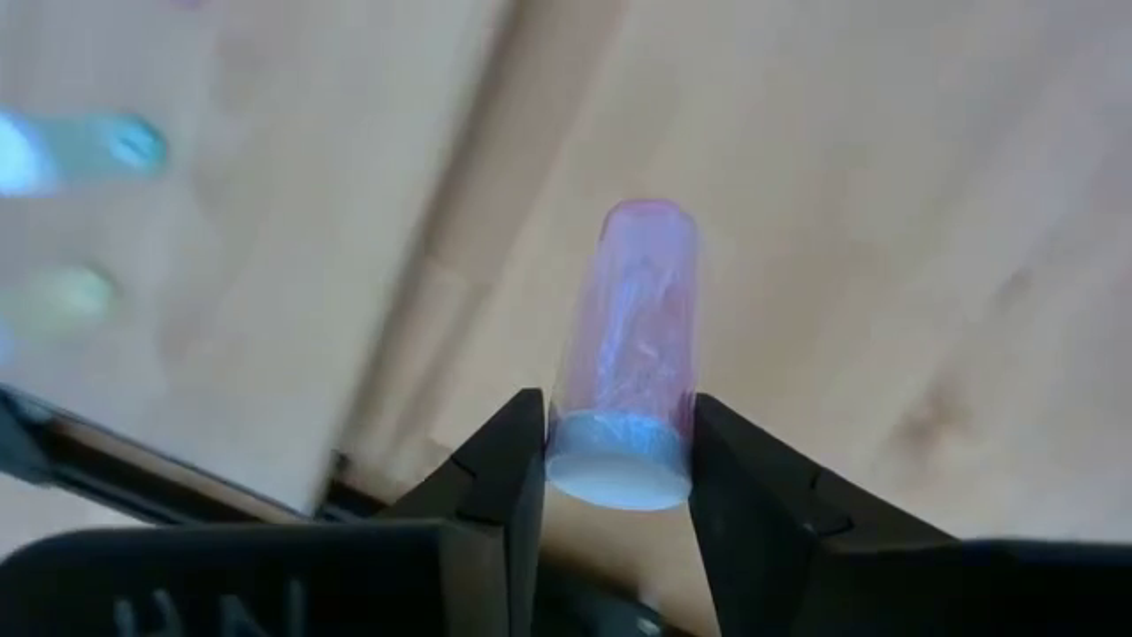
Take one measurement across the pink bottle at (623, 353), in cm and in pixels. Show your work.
True size ~ 2.3 cm
Opposite edges: (567, 351), (694, 356)
Apparent size = sqrt((694 - 567)**2 + (356 - 351)**2) = 127 px
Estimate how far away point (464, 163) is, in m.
0.287
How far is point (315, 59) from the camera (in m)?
0.233
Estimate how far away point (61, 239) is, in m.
0.268
